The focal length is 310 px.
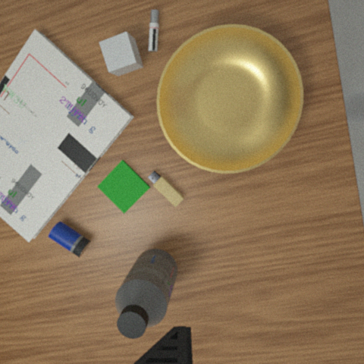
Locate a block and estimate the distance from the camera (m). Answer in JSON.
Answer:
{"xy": [121, 54], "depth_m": 0.347}

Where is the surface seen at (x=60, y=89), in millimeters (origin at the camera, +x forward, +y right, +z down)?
(383, -150, -115)

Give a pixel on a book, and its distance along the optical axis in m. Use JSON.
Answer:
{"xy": [37, 136], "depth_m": 0.399}

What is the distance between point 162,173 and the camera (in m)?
0.40

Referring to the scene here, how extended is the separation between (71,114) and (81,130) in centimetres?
2.4

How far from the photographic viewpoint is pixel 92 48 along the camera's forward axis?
1.254ft

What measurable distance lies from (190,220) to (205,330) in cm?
16.2

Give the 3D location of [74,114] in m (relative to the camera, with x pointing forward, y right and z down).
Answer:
(0.387, -0.135, -0.085)

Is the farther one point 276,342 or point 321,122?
point 276,342

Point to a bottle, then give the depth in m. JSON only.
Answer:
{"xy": [146, 292], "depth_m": 0.332}

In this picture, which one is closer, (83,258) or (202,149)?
(202,149)

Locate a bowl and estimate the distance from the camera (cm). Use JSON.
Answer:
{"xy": [230, 98], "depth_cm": 37.0}

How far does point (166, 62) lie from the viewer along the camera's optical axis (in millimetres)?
374

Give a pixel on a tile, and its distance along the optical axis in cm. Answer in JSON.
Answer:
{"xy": [123, 187], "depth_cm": 40.7}

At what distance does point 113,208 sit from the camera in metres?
0.42

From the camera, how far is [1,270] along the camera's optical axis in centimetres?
46.3

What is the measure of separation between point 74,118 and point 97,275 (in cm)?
22.0

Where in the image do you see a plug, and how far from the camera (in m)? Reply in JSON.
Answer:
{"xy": [166, 189], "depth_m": 0.396}

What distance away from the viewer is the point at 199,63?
0.36 metres

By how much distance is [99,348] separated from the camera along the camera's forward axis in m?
0.47

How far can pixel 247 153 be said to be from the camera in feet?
1.20

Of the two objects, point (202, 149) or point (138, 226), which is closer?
point (202, 149)

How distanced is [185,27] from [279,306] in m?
0.37
